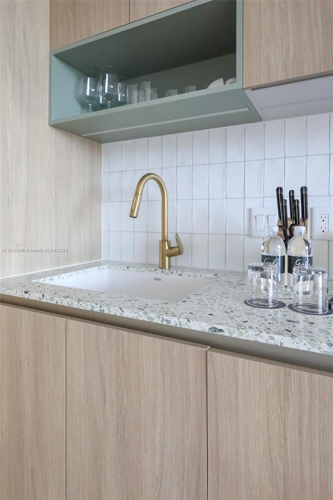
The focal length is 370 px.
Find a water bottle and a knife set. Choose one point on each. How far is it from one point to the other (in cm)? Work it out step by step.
Water bottle: pixel (298, 252), depth: about 116.3 cm
Knife set: pixel (293, 213), depth: about 123.6 cm
Gap in the image plane: about 13.3 cm
Depth gap = 123.6 - 116.3 = 7.3 cm
Total distance = sqrt(gap in the image plane^2 + depth gap^2) = sqrt(13.3^2 + 7.3^2) = 15.2 cm
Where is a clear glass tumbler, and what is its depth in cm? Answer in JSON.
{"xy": [310, 289], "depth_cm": 99.2}
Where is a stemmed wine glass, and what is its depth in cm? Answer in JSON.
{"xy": [108, 84], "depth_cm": 147.9}
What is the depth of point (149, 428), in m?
0.943
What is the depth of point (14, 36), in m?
1.350
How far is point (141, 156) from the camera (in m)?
1.699
